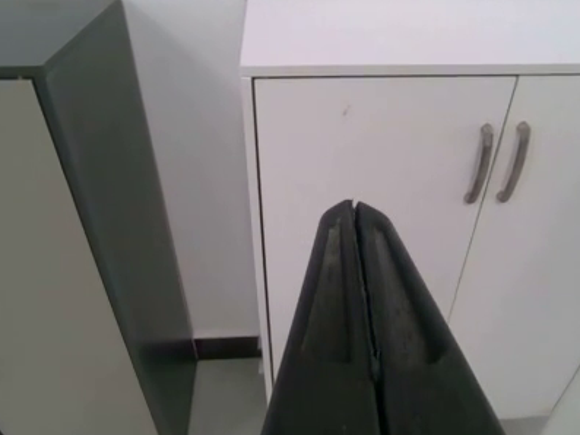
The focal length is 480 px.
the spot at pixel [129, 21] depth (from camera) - 574 millimetres.
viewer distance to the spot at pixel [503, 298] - 546 millimetres.
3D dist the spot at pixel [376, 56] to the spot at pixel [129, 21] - 329 millimetres.
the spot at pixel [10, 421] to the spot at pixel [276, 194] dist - 498 millimetres.
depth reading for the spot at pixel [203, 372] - 899 millimetres.
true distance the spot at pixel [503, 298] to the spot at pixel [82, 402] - 544 millimetres.
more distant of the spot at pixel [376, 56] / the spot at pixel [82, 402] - The spot at pixel [82, 402].
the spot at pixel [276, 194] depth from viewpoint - 444 millimetres.
